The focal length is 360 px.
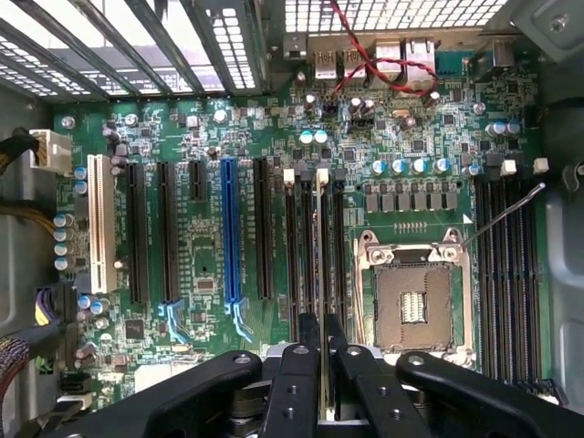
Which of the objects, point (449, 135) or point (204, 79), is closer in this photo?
point (204, 79)

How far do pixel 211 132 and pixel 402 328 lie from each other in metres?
0.18

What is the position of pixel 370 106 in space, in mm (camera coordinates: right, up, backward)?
(49, 73, -224)

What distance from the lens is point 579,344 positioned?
21.4 centimetres

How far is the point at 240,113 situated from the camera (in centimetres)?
23.6

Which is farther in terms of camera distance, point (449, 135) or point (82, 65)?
point (449, 135)

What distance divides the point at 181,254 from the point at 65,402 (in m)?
0.12

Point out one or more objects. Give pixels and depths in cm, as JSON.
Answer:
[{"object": "ram", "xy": [321, 237], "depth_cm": 22.7}]

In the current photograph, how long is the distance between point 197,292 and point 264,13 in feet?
0.55

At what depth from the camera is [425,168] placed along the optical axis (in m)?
0.23

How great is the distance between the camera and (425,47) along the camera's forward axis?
0.675ft

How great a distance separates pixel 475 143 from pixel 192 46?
0.603ft

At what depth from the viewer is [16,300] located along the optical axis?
0.681ft

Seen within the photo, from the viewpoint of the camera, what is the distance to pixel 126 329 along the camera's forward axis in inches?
9.19

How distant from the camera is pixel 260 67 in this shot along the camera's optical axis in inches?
7.75

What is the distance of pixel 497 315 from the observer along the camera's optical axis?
231 mm

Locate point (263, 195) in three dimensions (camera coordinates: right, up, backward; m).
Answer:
(-0.018, 0.017, -0.228)
